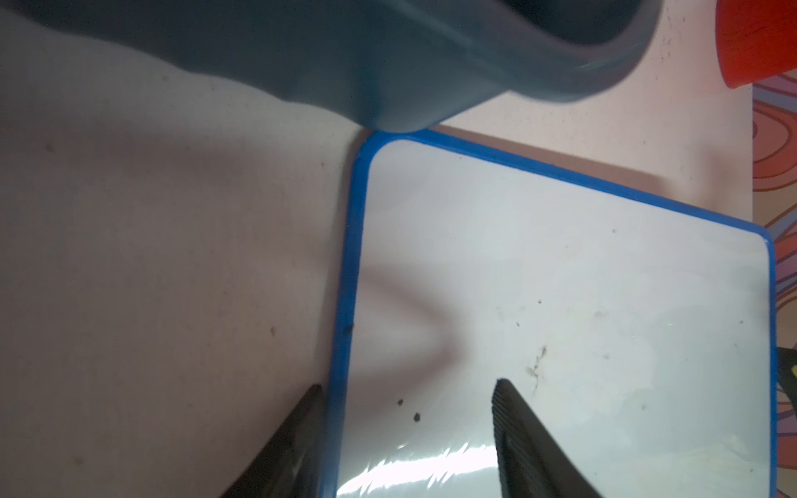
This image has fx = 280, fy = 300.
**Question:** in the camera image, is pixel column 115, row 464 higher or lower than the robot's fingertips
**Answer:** Lower

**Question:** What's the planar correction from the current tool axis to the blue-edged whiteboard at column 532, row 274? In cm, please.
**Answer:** Right 7.0 cm, up 1.0 cm

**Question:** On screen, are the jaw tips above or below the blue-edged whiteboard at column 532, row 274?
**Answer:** Below

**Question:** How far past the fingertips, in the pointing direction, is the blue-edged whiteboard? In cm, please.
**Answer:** Roughly 6.1 cm

